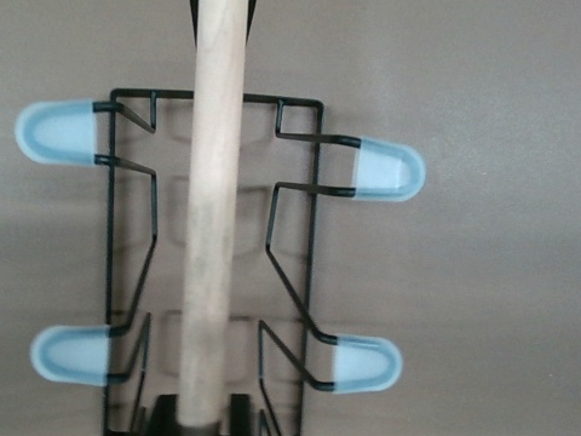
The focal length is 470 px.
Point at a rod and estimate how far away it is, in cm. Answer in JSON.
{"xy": [222, 26], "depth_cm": 13.0}
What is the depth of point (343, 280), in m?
0.31
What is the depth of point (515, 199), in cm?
30.9
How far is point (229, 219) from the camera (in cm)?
13.6
